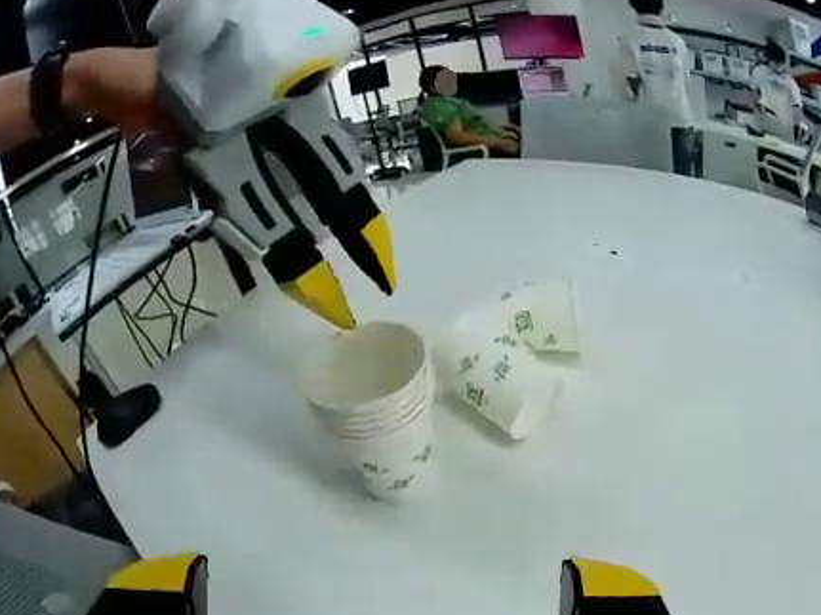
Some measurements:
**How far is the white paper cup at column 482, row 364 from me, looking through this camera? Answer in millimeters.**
276 millimeters, roughly.

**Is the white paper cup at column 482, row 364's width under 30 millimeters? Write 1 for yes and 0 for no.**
0

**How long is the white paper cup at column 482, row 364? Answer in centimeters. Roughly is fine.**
close to 9 centimeters

